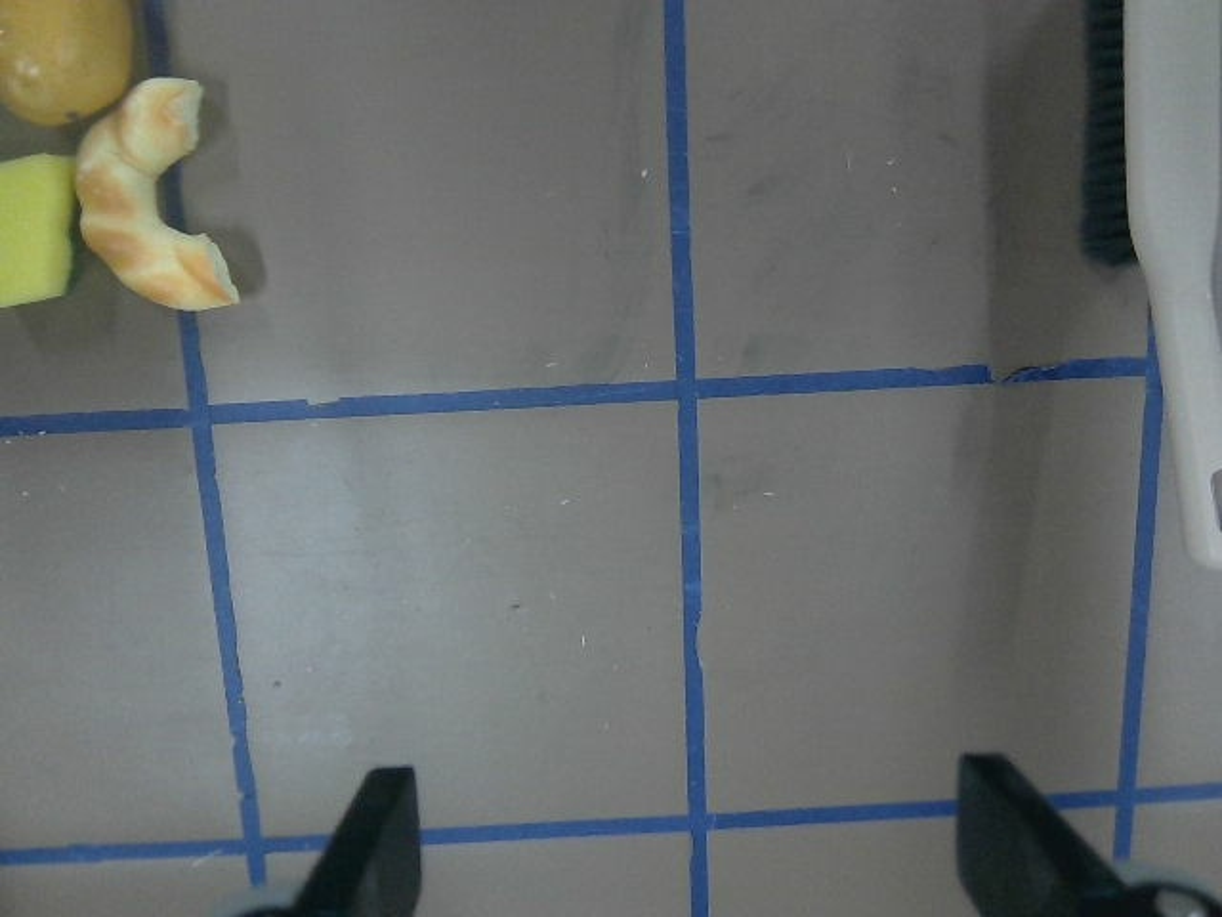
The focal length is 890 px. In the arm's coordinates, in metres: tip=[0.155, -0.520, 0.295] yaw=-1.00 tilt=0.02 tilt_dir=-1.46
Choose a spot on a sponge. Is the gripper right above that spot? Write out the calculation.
Sponge: pixel (35, 182)
Spot straight below the gripper: (632, 508)
Offset right in the picture ≈ -0.271 m
Offset up in the picture ≈ 0.162 m
Picture right, in the arm's axes = (cos(yaw), sin(yaw)) = (cos(-1.00), sin(-1.00)) = (0.540, -0.841)
Picture up, in the arm's axes = (-sin(yaw), cos(yaw)) = (0.841, 0.540)
Move = offset right × picture right + offset up × picture up = -0.271 × (0.540, -0.841) + 0.162 × (0.841, 0.540) = (-0.010, 0.315) m
New position = tip + move = (0.155, -0.520) + (-0.010, 0.315) = (0.145, -0.205) m
Distance to move = √((-0.010)² + 0.315²) = 0.315 m
Lined up (within 0.02 m)? 0.315 ≥ 0.02, so no
